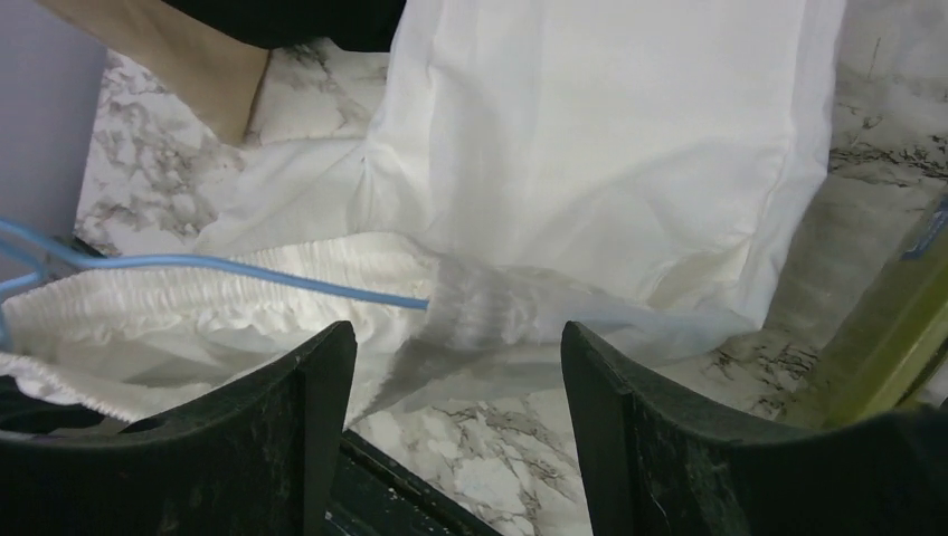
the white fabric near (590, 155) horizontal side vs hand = right
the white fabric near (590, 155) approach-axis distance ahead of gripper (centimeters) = 16.4
